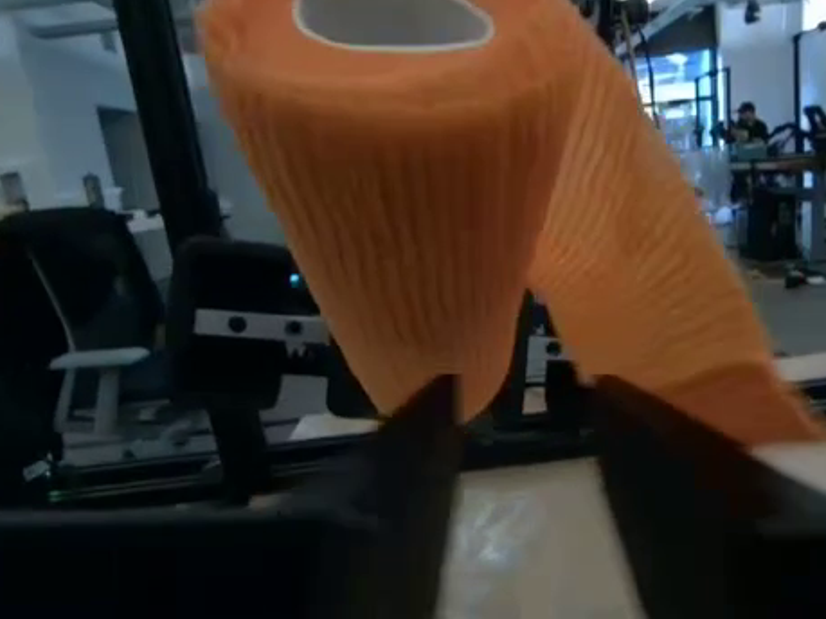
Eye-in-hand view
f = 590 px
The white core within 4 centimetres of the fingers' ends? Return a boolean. false
